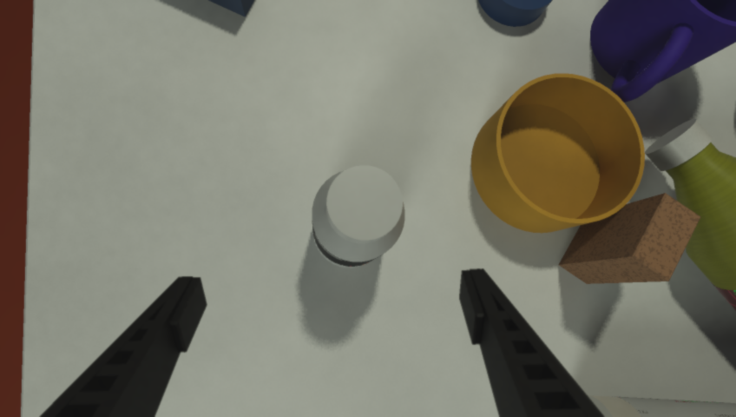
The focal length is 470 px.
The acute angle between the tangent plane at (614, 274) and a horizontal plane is 90 degrees.
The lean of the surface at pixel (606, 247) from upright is 0 degrees.
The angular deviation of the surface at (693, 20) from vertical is 1 degree.
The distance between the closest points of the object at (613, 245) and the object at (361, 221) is 105 mm.
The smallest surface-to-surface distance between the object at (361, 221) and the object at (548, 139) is 60 mm.
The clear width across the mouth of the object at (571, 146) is 78 mm.
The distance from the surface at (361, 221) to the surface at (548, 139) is 164 mm.
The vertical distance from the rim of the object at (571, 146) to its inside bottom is 37 mm.
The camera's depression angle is 78 degrees.
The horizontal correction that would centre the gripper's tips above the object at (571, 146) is 150 mm.
